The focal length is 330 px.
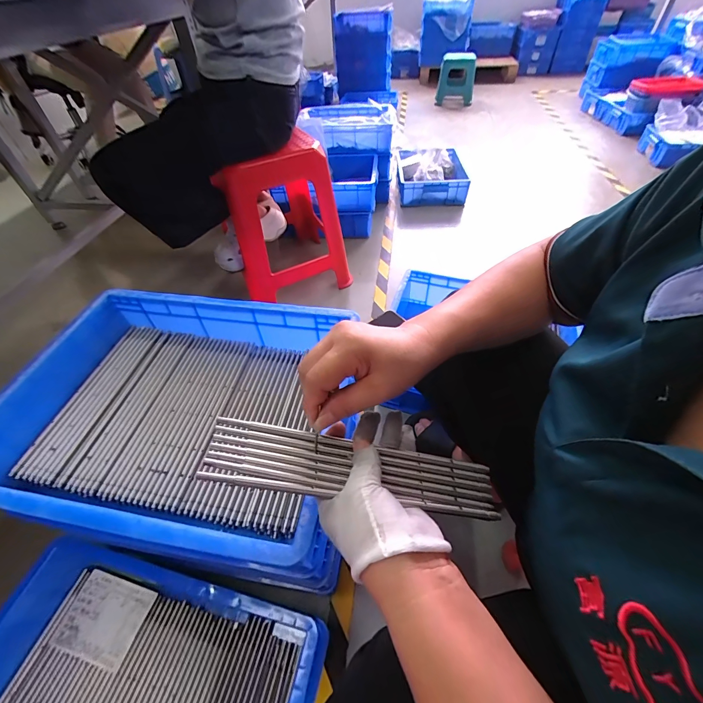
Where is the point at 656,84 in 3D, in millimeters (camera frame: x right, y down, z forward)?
(1659, -1451, 1787)

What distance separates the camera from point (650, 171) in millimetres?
1637

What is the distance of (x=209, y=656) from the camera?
45.5 cm

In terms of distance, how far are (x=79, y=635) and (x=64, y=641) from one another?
0.059 ft

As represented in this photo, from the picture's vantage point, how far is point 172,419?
43.9cm

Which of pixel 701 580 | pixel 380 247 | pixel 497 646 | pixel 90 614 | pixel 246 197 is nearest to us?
pixel 701 580

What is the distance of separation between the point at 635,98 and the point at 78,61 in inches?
105.74

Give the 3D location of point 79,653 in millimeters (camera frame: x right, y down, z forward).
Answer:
(-369, 409, 445)

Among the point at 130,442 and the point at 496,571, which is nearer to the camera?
the point at 130,442

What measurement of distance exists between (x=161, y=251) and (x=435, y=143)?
1.720m

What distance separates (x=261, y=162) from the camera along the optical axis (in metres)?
0.791

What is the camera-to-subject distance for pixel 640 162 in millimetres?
1673

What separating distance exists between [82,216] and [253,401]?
1.477 m

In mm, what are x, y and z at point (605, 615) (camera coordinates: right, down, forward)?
(124, 129, 160)

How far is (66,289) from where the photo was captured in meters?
1.039

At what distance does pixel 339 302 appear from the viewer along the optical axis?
1.152m

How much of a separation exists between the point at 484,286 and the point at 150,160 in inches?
34.14

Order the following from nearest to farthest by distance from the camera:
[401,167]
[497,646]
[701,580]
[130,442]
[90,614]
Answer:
1. [701,580]
2. [497,646]
3. [130,442]
4. [90,614]
5. [401,167]

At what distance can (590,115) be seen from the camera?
2026 millimetres

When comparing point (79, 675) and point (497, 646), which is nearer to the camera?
point (497, 646)

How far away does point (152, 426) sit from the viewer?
1.414 ft

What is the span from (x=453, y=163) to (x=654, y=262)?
5.244 feet

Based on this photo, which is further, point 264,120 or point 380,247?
point 380,247
